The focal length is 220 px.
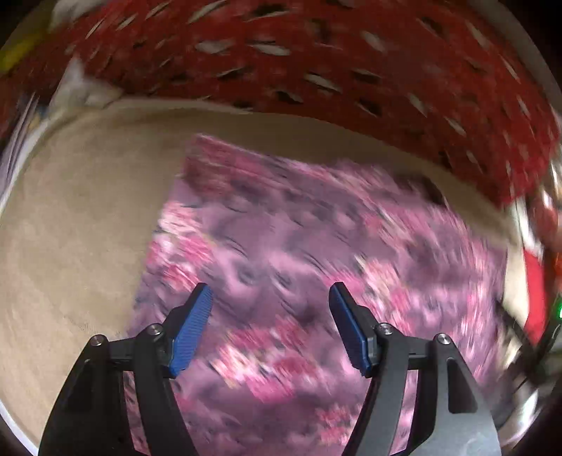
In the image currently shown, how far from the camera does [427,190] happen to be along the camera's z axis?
18.0 cm

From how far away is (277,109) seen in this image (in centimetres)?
25.7

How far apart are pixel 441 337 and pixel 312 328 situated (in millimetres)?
74

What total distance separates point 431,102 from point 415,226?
0.181 meters

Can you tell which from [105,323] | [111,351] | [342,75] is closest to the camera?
[111,351]

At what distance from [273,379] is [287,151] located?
0.164 m

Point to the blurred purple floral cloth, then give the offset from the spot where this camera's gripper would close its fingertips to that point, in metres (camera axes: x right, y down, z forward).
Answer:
(315, 253), offset (0.027, -0.019, 0.006)

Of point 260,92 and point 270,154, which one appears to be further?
point 260,92

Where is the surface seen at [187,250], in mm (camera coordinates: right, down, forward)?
(-53, 13, 124)

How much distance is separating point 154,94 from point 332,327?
1.171ft

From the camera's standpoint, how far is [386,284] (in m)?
0.136

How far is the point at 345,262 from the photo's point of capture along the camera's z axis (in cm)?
13.7

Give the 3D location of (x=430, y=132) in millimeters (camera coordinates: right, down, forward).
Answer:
(223, -137, 224)

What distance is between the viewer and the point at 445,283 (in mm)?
139

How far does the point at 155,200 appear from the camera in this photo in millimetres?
138

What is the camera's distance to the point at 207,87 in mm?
233

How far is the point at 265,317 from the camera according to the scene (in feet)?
0.382

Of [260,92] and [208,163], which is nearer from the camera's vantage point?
[208,163]
